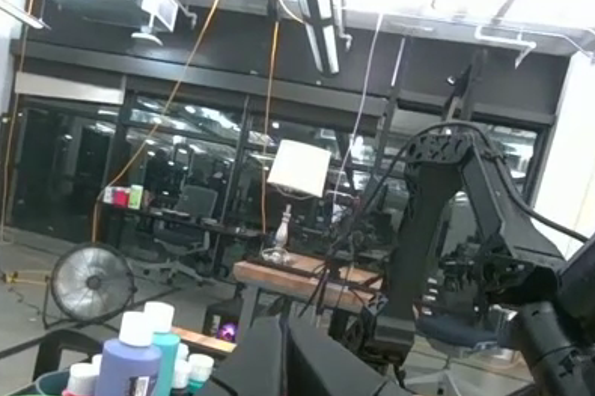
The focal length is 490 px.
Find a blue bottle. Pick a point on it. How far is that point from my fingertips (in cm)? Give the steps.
Where the fingertips would meet: pixel (292, 339), depth ≈ 11.0 cm
Blue bottle: pixel (131, 354), depth ≈ 43.1 cm
Ahead = object depth - fingertip depth = 43.1 - 11.0 = 32.1 cm
Right of the fingertips ≈ -11.2 cm
Down from the fingertips ≈ 6.9 cm
Total distance = √(ahead² + right² + down²) = √(32.1² + (-11.2)² + 6.9²) = 34.7 cm
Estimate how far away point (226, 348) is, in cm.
89.4
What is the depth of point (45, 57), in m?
4.561
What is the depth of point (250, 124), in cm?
434.2
